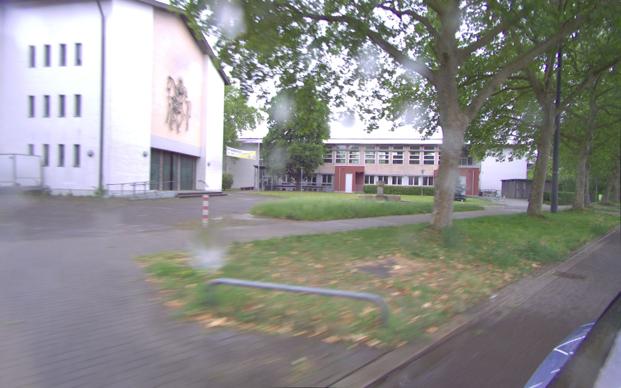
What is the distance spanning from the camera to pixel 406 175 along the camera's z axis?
53.0 m

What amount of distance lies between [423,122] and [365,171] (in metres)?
36.0

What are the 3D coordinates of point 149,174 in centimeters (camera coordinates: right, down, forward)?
(-1118, -112, 2290)

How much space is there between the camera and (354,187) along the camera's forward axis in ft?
153

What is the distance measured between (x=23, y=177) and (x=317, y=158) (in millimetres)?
30579

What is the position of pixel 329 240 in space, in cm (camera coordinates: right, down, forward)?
(55, 115, 766)

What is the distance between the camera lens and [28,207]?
1370 cm

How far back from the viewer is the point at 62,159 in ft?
66.0

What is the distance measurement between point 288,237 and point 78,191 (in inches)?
718

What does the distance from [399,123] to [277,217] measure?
11.5 meters

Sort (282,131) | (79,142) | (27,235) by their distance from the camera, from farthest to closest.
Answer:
(282,131)
(79,142)
(27,235)

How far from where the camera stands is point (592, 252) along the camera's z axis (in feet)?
26.9

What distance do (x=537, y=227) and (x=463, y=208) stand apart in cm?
846

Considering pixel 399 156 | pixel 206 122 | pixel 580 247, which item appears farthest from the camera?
pixel 399 156

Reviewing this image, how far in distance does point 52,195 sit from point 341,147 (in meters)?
41.9

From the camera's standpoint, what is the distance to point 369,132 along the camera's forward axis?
14.8 metres

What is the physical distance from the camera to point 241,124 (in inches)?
2065

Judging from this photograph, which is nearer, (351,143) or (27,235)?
(27,235)

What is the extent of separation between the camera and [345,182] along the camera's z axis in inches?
1850

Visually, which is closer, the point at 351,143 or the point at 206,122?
the point at 206,122

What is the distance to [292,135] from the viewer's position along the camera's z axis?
45.2 m

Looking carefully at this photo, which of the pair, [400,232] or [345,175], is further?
[345,175]

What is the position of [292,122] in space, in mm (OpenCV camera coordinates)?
(-609, -2893, 14245)
